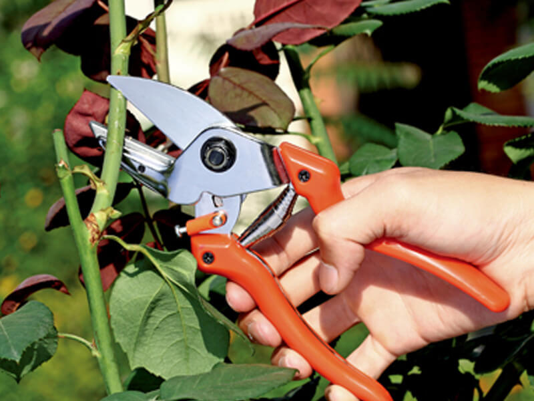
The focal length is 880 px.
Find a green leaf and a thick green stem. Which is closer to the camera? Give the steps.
Green leaf: at (165, 317), depth ≈ 39.9 cm
Thick green stem: at (87, 271), depth ≈ 36.1 cm
Compare the depths: 36.1 < 39.9
Closer to the camera: thick green stem
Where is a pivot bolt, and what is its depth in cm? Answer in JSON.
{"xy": [217, 154], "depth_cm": 40.7}
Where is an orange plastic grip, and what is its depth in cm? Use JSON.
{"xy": [422, 258], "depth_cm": 40.2}
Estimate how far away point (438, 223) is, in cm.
40.4
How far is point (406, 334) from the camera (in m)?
0.463
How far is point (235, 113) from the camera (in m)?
0.404
